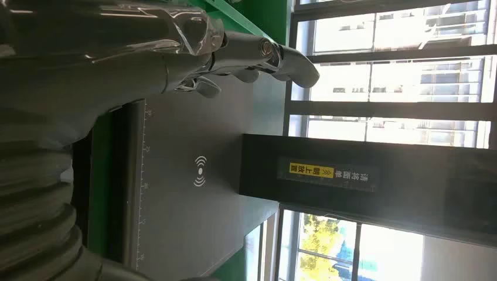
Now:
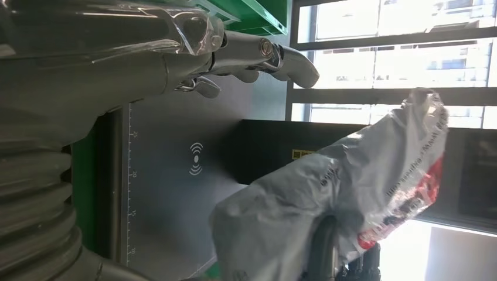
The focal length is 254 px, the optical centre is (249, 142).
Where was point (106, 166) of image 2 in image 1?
[121, 178]
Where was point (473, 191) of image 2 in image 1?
[457, 204]
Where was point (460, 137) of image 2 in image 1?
[445, 154]
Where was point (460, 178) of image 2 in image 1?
[446, 192]
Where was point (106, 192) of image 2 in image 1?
[121, 202]
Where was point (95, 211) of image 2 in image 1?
[109, 219]
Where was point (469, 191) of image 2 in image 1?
[454, 204]
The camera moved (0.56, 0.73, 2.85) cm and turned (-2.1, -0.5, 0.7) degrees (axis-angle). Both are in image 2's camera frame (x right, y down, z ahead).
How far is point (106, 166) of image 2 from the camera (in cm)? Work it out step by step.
In image 1: (121, 178)
Lens distortion: small
Corrected for the turn = (121, 178) rotated by (2.1, 0.5, -0.7) degrees = (125, 170)
Shift in x = 125 − 106 = 19 px
Pixels from centre = 125 − 249 = -124 px
Depth = (focal length × move right − pixels from centre × move ahead) / shift = (254 × 0.56 − (-124) × 2.85) / 19 = (142.24 − (-353.4)) / 19 = 495.64 / 19 = 26.1 cm
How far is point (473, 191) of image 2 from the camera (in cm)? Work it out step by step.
In image 1: (457, 204)
Lens distortion: small
Corrected for the turn = (457, 204) rotated by (2.1, 0.5, -0.7) degrees = (460, 192)
Shift in x = 460 − 473 = -13 px
Pixels from centre = 460 − 249 = 211 px
Depth = (focal length × move right − pixels from centre × move ahead) / shift = (254 × 0.56 − 211 × 2.85) / (-13) = (142.24 − 601.35) / (-13) = -459.11 / (-13) = 35.3 cm
